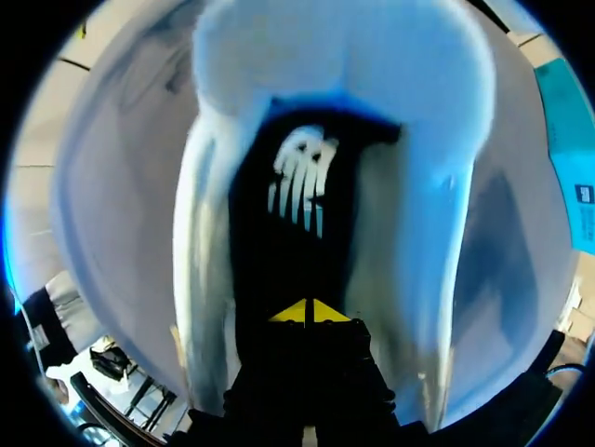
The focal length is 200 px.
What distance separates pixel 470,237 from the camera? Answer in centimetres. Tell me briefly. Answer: Relative to the camera, pixel 470,237 sits at a depth of 12.6 centimetres.
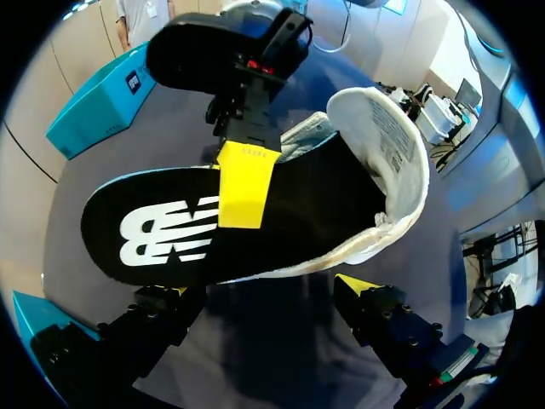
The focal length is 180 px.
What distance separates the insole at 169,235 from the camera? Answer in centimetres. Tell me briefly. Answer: Relative to the camera, the insole at 169,235 sits at a depth of 6.7 centimetres.
